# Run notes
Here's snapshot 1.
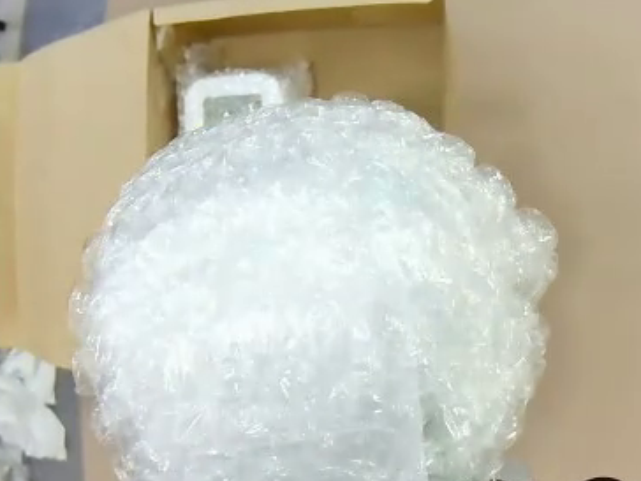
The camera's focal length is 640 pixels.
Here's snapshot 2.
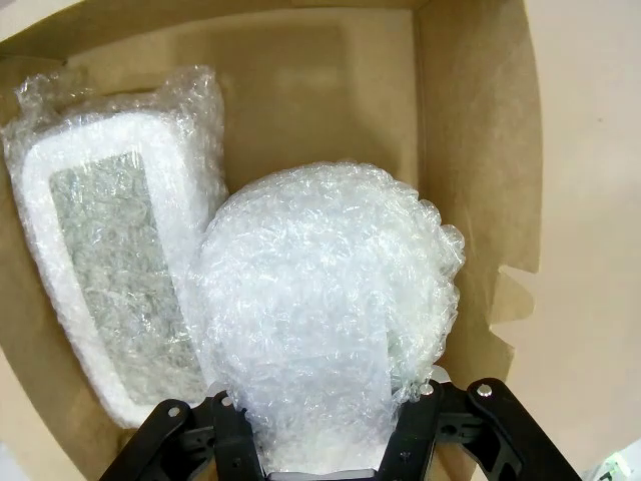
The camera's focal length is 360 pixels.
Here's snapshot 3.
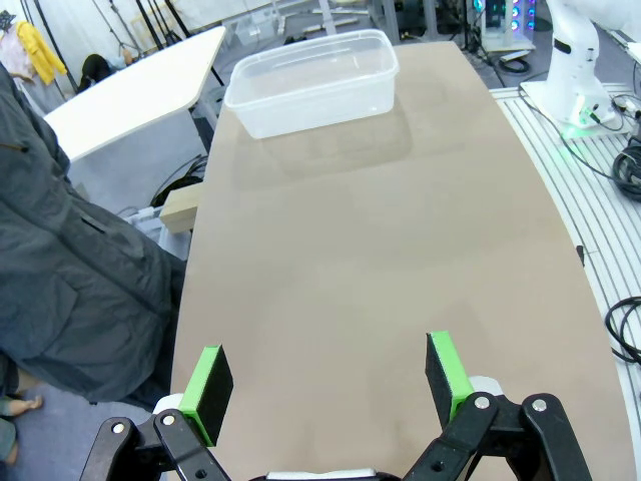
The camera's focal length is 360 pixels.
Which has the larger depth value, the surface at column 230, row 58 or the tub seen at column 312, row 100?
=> surface at column 230, row 58
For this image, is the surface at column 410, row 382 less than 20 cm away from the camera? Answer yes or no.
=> No
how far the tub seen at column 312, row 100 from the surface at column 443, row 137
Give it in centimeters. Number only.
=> 24.3
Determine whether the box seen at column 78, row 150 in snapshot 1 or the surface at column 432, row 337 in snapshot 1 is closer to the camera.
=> surface at column 432, row 337 in snapshot 1
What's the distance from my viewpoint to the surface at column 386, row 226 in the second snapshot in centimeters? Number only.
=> 9.7
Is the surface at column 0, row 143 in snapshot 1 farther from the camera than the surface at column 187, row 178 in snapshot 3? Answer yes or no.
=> No
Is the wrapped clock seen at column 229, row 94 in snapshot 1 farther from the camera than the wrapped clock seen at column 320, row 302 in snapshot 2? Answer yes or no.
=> Yes
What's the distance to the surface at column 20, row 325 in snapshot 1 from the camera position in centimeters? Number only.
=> 47.2
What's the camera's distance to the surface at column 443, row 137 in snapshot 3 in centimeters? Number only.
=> 60.5
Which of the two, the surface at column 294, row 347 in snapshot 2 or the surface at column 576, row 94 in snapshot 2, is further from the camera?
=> surface at column 576, row 94 in snapshot 2
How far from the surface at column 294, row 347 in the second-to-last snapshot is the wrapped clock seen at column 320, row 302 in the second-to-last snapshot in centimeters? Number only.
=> 1.4
